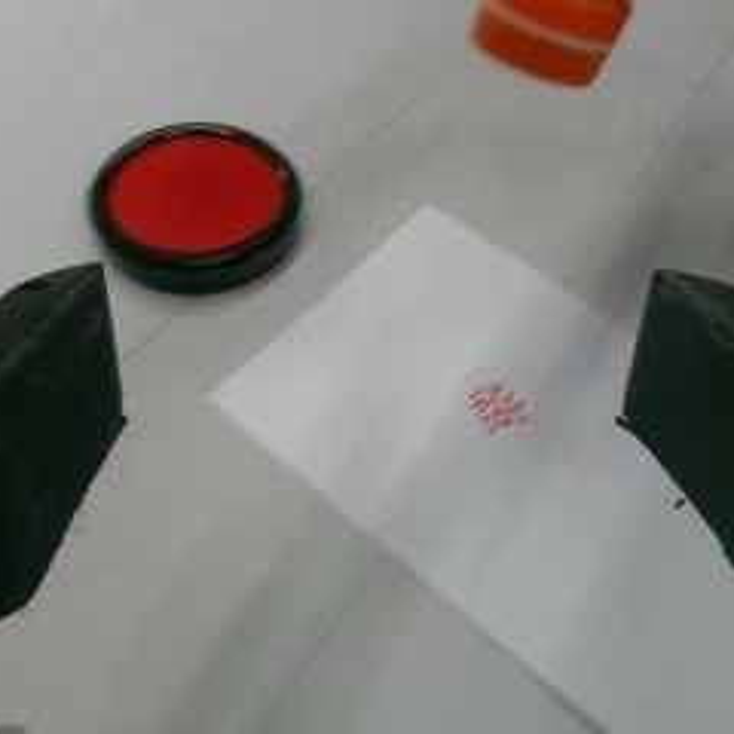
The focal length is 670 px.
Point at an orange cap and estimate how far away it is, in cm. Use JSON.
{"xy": [552, 38], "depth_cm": 11.8}
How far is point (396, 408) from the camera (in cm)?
19.1
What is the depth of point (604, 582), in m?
0.166
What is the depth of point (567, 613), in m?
0.161
